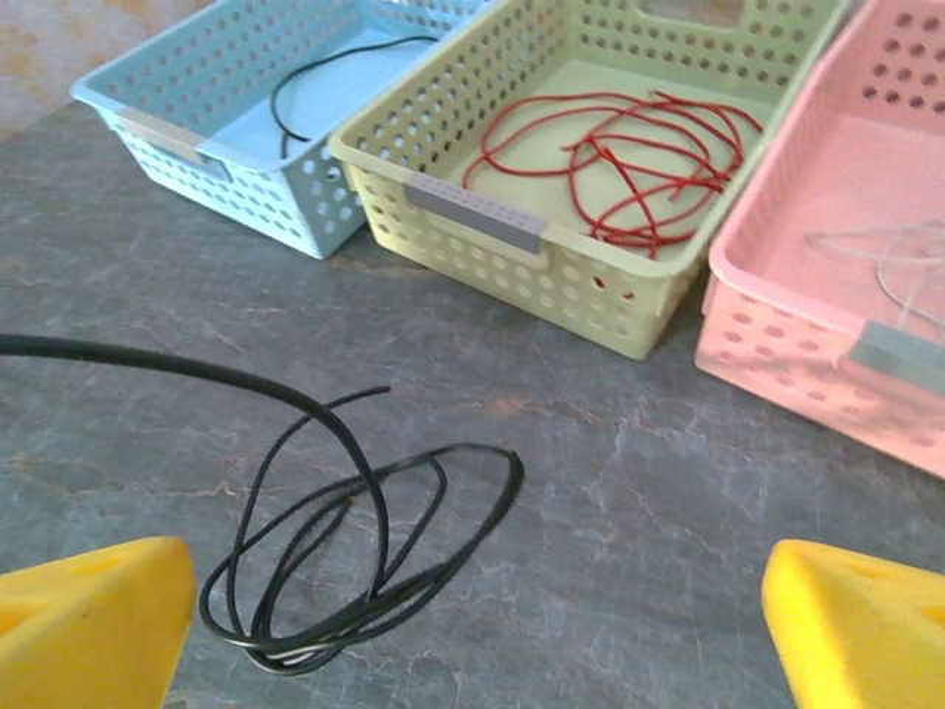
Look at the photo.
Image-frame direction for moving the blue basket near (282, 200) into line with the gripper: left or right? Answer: Right.
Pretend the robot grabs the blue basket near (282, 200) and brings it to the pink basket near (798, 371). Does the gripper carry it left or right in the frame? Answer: Right.
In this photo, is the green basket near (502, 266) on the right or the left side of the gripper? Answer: Right.
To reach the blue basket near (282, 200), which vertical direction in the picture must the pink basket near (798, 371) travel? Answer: Up.
